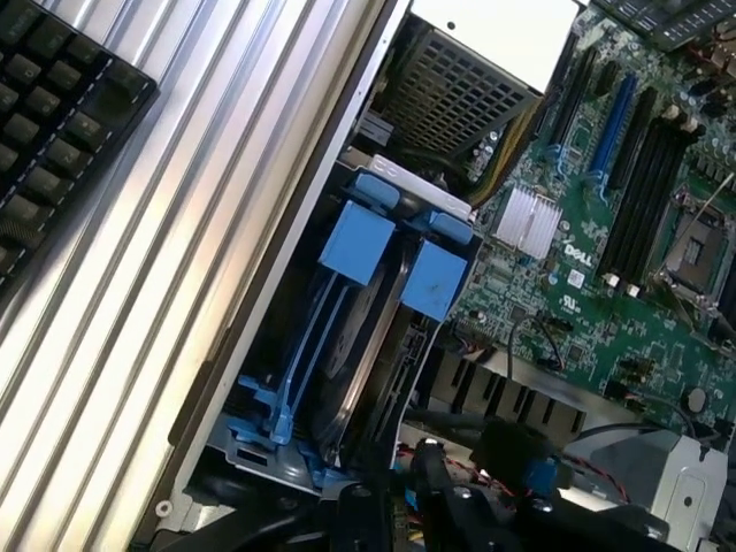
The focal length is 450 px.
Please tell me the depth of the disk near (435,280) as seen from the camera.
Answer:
Approximately 173 mm.
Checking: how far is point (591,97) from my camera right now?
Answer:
That's 351 mm.
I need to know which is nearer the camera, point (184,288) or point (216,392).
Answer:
point (216,392)
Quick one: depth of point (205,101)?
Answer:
305 mm, roughly.
